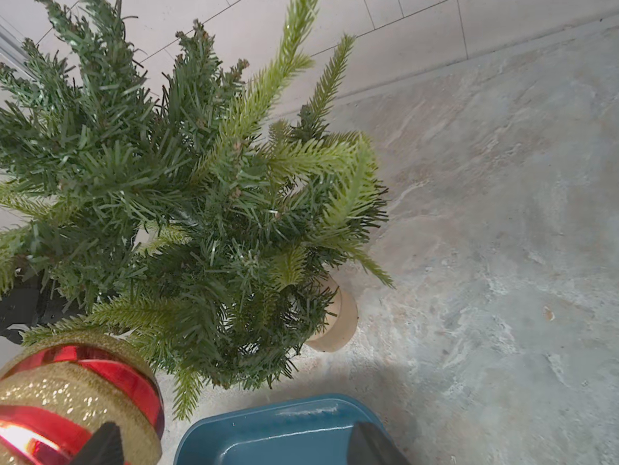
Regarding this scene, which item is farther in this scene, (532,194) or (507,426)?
(532,194)

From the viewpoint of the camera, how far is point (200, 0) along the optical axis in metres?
0.503

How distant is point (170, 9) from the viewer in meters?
0.518

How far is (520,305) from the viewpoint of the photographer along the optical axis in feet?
1.219

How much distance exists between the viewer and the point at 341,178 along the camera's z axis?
0.599ft

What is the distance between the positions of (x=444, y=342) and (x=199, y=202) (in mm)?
285

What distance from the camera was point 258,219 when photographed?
214mm

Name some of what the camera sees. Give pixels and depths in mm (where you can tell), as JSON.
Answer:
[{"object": "dark teal tub", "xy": [268, 409], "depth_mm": 361}, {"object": "red-and-gold ornament", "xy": [57, 425]}]

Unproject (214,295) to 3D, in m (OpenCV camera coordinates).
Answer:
(-0.057, 0.035, 0.198)

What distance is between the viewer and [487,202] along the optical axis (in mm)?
426

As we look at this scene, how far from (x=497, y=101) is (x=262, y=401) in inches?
17.28

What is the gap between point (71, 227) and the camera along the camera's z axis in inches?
6.85

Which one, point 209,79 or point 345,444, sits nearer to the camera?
point 209,79

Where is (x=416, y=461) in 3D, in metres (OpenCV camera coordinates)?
(0.092, 0.196, 0.349)

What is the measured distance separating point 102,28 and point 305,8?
4.67 inches

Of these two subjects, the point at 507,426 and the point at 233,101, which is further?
the point at 507,426

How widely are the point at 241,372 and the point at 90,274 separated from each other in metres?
0.114

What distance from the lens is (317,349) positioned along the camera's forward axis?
1.402 feet
